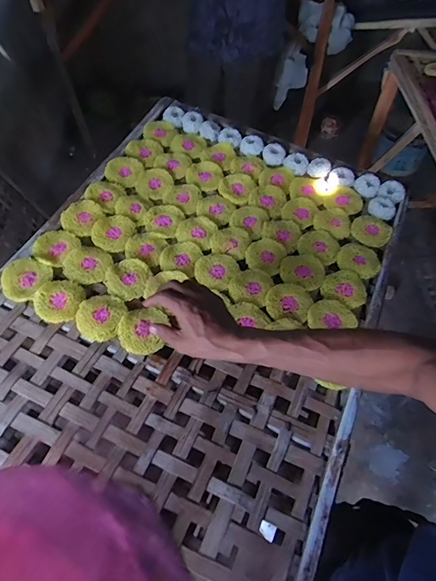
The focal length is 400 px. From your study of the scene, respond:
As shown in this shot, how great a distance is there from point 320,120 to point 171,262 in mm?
1835

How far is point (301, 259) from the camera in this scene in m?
0.705

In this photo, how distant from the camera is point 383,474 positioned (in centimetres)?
132.1

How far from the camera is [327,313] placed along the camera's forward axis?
0.642 meters

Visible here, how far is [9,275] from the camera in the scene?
64.7cm

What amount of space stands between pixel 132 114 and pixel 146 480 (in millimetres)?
2208

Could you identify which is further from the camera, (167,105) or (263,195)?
(167,105)

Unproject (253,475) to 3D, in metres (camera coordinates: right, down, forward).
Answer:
(0.046, 0.240, 0.513)

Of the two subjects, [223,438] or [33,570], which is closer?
[33,570]

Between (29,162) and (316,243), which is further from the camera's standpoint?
(29,162)

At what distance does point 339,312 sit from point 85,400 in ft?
1.352

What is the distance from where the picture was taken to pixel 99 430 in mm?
541

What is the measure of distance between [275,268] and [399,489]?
3.417ft

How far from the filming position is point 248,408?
55.7 centimetres

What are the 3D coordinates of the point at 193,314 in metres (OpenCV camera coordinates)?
(-0.032, 0.031, 0.510)

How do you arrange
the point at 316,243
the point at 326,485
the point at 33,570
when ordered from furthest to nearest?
1. the point at 316,243
2. the point at 326,485
3. the point at 33,570

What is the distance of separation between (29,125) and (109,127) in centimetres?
61.4

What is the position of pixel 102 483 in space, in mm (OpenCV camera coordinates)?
(-146, 245, 501)

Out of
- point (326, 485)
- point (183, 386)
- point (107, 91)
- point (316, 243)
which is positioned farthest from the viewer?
point (107, 91)

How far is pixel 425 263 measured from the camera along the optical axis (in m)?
1.463

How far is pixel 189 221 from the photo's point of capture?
743 millimetres

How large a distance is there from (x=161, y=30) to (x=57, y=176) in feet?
2.780

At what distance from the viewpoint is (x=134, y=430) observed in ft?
1.776
